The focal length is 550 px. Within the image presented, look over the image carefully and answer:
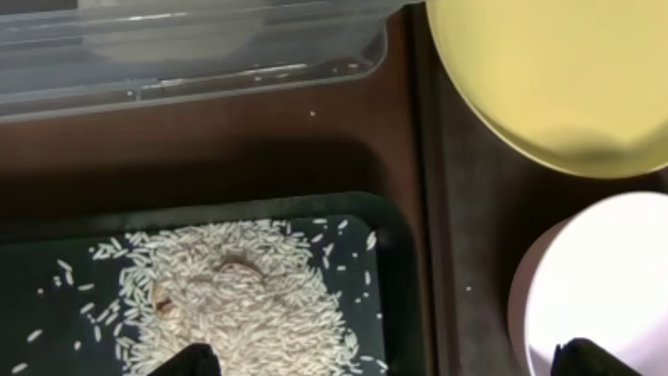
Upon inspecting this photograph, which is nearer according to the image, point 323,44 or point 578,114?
point 323,44

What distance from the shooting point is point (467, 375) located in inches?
10.59

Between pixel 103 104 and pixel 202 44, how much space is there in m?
0.059

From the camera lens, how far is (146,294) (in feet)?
0.836

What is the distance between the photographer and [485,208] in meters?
0.275

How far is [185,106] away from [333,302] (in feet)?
0.382

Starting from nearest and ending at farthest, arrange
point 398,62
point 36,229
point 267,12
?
point 267,12 < point 36,229 < point 398,62

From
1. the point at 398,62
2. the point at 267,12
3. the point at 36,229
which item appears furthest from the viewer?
the point at 398,62

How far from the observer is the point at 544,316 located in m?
0.270

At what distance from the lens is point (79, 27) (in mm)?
163

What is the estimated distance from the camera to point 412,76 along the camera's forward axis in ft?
0.903

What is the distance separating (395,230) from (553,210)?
90mm

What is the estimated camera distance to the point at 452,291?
27.1 cm

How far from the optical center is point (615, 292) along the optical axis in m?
0.276

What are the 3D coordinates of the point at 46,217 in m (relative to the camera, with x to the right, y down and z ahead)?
(-0.127, 0.013, 0.255)

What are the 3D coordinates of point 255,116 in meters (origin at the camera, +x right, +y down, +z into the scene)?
(-0.037, -0.034, 0.267)

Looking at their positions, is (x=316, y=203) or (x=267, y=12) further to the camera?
(x=316, y=203)

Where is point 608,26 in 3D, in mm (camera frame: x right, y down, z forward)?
(152, -89, 286)

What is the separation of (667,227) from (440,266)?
0.376 feet

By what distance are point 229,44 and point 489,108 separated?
0.132 m

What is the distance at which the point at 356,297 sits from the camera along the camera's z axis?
266 mm
